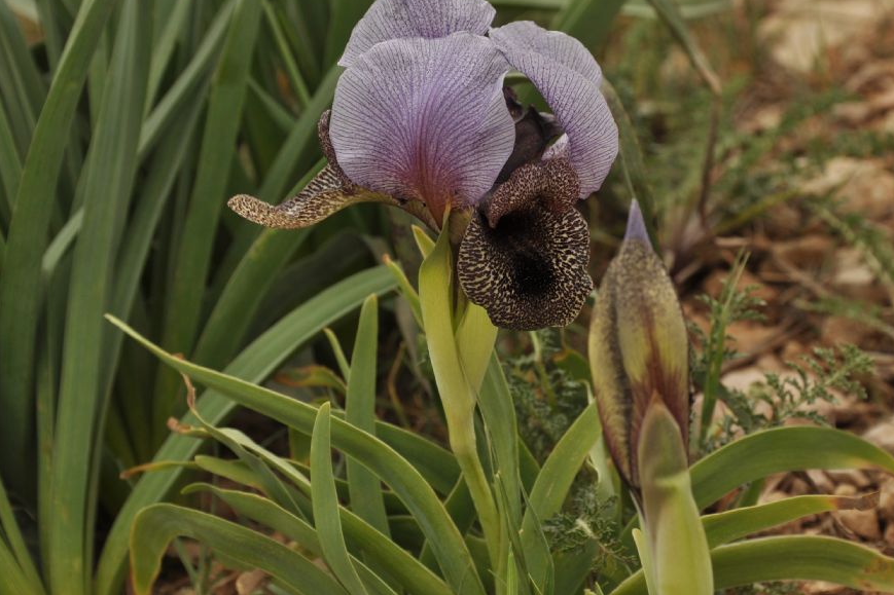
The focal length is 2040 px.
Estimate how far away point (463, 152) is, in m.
0.491
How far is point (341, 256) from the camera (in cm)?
73.2
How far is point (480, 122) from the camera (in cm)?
48.9
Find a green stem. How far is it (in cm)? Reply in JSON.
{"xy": [459, 394], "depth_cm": 50.6}
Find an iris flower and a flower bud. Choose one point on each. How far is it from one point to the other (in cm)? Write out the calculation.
Iris flower: at (466, 145), depth ≈ 49.1 cm
Flower bud: at (638, 347), depth ≈ 47.2 cm
Difference in the image plane ≈ 6.2 cm
Depth difference = 49.1 − 47.2 = 1.9 cm
Distance = √(difference in the image plane² + depth difference²) = √(6.2² + 1.9²) = 6.5 cm
